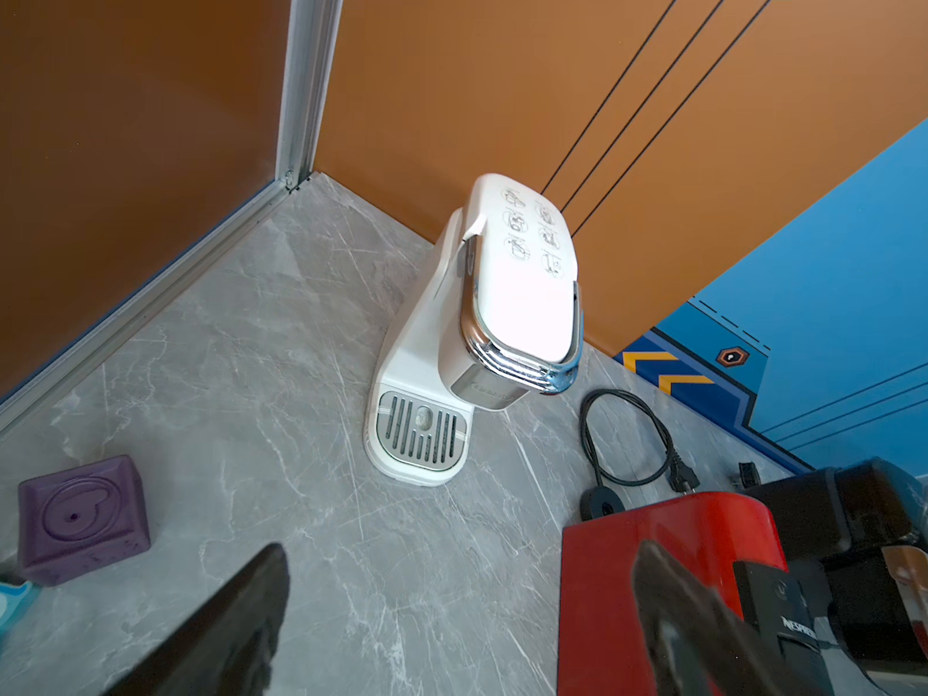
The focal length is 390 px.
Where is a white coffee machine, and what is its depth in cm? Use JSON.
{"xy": [485, 334], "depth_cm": 24.1}
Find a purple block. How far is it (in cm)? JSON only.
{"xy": [83, 515], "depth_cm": 24.6}
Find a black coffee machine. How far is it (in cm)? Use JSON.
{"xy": [888, 569], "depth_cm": 34.4}
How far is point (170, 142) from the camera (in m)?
0.356
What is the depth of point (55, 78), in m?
0.247
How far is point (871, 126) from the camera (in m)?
0.412
